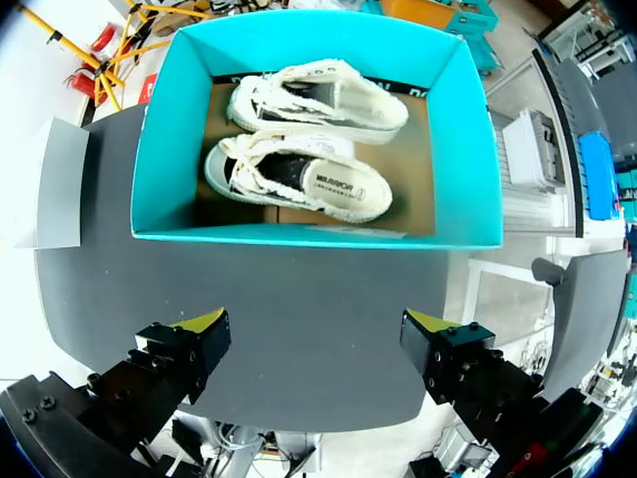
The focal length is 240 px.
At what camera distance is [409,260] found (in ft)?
1.159

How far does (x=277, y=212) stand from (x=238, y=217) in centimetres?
6.1

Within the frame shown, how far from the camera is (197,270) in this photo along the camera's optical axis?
34.9 centimetres

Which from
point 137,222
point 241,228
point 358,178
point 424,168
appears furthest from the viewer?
point 424,168

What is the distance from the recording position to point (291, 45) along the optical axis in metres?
0.245

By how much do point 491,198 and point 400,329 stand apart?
0.832 feet

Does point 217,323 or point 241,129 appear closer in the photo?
point 217,323

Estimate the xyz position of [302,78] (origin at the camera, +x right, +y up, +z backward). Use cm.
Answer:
(-2.2, 21.6, -26.3)

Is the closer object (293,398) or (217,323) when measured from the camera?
(217,323)

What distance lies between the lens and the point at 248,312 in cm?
35.3

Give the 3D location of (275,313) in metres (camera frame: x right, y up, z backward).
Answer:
(-0.067, -0.118, -0.354)

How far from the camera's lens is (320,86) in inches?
10.78

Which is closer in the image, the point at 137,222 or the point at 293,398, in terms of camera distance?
the point at 137,222

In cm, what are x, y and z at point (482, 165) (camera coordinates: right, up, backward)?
(19.6, 8.6, -22.1)

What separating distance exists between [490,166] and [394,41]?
0.207 meters

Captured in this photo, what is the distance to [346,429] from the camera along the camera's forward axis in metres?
0.369

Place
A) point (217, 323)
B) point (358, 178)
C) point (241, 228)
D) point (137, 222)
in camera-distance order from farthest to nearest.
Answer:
point (358, 178) > point (241, 228) > point (137, 222) > point (217, 323)

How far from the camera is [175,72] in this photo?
0.690ft

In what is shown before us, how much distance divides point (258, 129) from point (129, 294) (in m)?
0.401

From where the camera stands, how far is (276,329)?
355 mm

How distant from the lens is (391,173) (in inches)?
13.40

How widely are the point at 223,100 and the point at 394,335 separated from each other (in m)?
0.495

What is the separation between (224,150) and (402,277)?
322 mm
